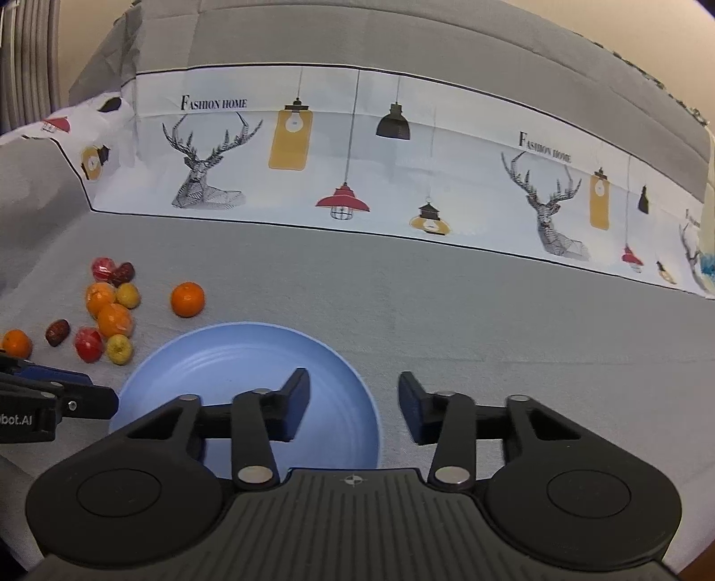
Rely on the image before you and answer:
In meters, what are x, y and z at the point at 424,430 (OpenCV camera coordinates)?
(0.021, 0.039, 0.094)

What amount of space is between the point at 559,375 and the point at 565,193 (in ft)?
1.35

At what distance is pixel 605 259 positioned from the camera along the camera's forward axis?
52.4cm

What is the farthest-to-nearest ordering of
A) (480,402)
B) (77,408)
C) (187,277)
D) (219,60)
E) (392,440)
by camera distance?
(219,60)
(187,277)
(480,402)
(392,440)
(77,408)

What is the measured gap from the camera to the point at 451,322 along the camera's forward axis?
1.153ft

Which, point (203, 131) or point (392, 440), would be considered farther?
point (203, 131)

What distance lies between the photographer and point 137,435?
2.60 inches

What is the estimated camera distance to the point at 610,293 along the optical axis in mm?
446

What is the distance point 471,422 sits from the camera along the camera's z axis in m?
0.08

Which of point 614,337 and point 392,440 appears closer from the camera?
point 392,440

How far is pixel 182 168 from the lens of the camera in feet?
1.64

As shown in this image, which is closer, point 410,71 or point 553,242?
point 410,71

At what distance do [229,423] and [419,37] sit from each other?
2.055 ft

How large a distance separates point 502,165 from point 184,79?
597 mm

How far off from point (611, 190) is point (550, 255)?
0.890 feet

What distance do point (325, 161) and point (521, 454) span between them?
1.723 feet

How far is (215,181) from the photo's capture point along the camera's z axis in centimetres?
49.6

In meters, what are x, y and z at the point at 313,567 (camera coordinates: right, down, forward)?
(-0.006, 0.038, 0.036)

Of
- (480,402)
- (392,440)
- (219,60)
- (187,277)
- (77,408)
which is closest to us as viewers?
(77,408)

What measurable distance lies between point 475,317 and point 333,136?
1.193 ft

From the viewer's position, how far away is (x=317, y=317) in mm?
335

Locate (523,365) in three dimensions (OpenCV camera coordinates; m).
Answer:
(0.174, 0.068, 0.314)

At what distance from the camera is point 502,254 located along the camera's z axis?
0.47 m
